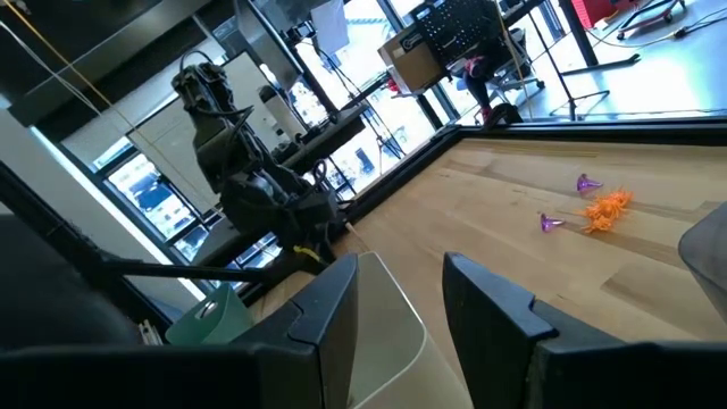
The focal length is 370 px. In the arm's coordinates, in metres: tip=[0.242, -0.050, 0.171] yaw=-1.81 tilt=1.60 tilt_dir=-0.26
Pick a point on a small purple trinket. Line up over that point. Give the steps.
Small purple trinket: at (549, 223)
Spot straight below the gripper: below the image
Gap right in the image ≈ 0.098 m
Gap up in the image ≈ 0.266 m
Image right, in the arm's axes = (cos(yaw), sin(yaw)) = (cos(-1.81), sin(-1.81)) = (-0.237, -0.972)
Image up, in the arm's axes = (-sin(yaw), cos(yaw)) = (0.972, -0.237)
Move = gap right · image right + gap up · image up = 0.098 · (-0.237, -0.972) + 0.266 · (0.972, -0.237) = (0.235, -0.158) m
Target = tip + move = (0.242, -0.050) + (0.235, -0.158) = (0.477, -0.208) m
Distance to move = √(0.235² + (-0.158)²) = 0.283 m
Lined up before the move (within 0.02 m)? 0.283 ≥ 0.02, so no
